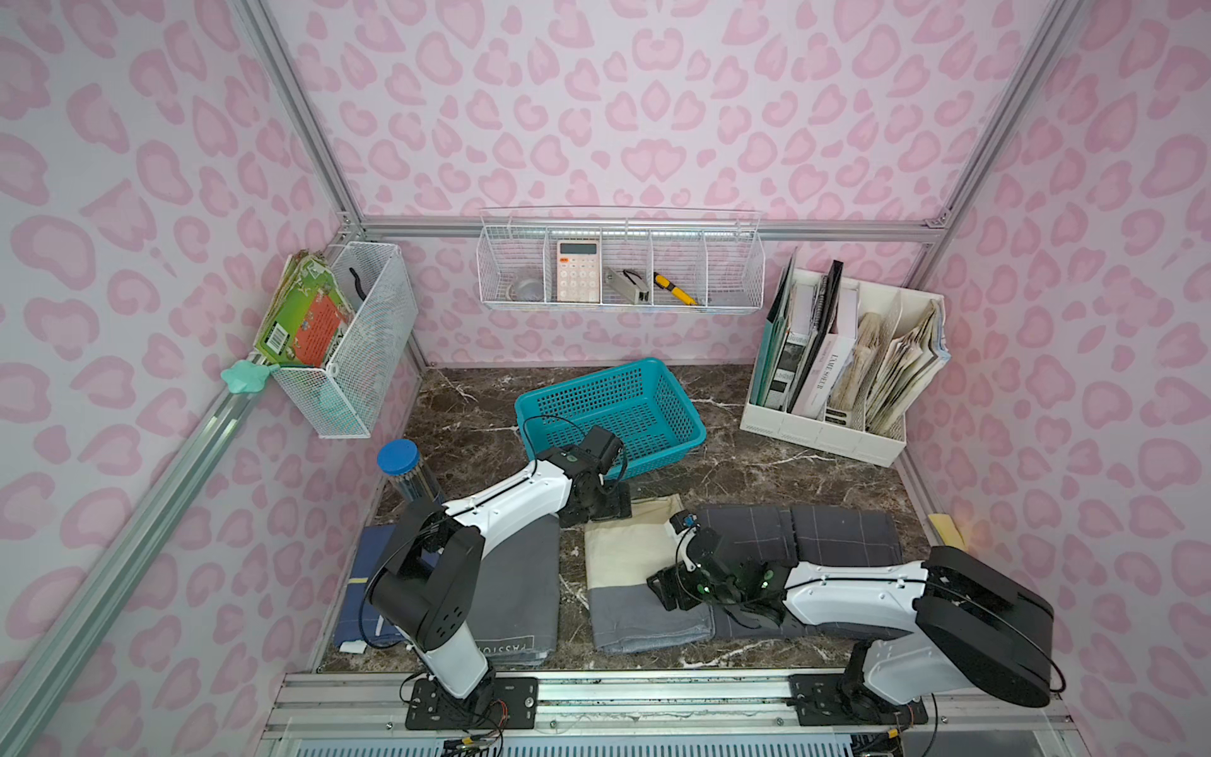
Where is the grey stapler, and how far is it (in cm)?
(632, 289), 91.3 cm
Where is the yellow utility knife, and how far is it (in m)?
(684, 298), 0.988 m
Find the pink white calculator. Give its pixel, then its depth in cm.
(578, 282), 96.8 cm
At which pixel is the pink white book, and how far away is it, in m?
(817, 390), 1.010 m
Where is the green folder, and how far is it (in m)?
(774, 334), 0.893 m
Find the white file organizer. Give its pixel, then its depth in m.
(842, 363), 0.948 m
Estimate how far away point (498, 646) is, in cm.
78.9
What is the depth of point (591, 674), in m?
0.785
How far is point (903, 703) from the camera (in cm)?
61.2
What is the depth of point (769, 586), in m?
0.644
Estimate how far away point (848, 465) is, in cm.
103.3
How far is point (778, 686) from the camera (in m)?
0.768
